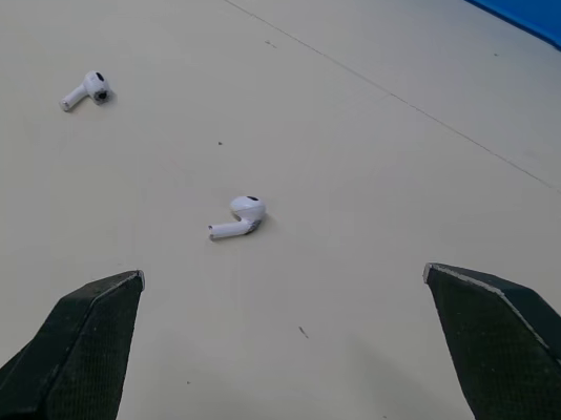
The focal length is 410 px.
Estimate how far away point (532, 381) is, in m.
0.07
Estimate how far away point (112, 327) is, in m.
0.08
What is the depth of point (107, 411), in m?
0.08
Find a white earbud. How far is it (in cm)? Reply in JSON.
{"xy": [248, 209], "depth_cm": 18.9}
